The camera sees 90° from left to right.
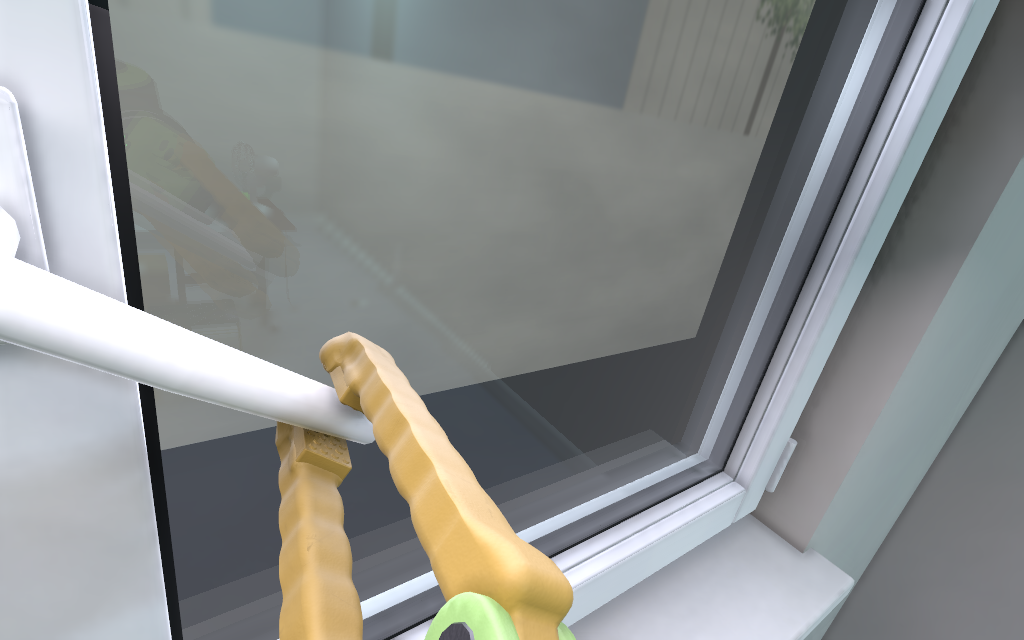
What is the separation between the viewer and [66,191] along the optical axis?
14.6 cm

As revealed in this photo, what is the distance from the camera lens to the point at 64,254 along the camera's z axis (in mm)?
152

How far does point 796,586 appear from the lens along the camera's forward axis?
2.112ft

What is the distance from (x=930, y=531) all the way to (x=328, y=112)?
2047mm

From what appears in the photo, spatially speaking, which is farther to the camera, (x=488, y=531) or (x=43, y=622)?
(x=43, y=622)

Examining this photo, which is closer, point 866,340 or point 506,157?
point 866,340

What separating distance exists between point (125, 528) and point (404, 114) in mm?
1923

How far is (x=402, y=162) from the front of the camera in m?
1.982

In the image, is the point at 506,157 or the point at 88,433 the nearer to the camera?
the point at 88,433

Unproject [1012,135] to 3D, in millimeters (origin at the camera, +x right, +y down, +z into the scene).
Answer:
(481, -177, 494)

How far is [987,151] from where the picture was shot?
1.672 feet

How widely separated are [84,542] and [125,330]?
0.122 metres

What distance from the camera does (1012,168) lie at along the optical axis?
49.7cm

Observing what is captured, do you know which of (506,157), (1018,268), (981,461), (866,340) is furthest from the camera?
(506,157)

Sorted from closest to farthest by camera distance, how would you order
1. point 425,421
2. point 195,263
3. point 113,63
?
point 425,421 < point 113,63 < point 195,263

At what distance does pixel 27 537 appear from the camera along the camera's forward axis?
0.586ft

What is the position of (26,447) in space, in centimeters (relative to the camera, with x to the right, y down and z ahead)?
(-15.8, 4.1, 16.7)

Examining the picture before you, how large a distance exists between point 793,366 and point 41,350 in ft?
2.076

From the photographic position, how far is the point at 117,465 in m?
0.186

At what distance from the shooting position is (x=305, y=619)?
0.377 feet

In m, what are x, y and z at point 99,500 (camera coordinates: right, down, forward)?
(-0.150, 0.066, 0.188)

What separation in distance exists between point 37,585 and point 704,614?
0.604 meters

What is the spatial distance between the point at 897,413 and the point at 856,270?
0.256m
